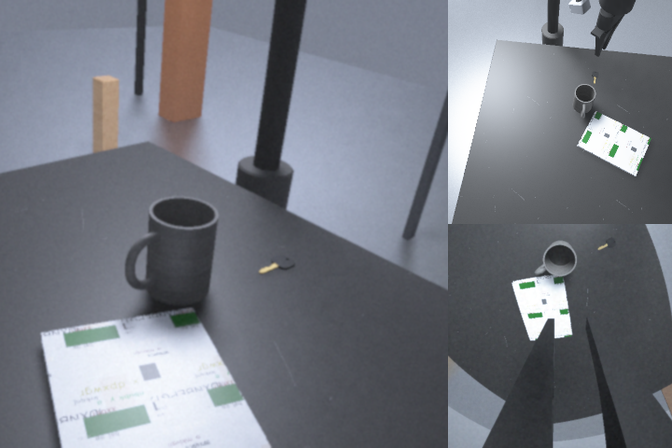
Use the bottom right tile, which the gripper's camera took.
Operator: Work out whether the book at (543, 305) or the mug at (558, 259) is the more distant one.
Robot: Farther: the book
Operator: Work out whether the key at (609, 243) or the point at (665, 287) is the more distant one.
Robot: Farther: the point at (665, 287)
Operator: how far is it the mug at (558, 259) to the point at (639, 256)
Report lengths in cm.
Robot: roughly 22.9 cm
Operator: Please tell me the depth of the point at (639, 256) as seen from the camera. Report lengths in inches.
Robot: The point at (639, 256) sits about 13.4 in away.
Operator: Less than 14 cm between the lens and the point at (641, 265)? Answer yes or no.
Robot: no
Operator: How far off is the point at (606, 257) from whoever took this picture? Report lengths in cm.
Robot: 34.7 cm.
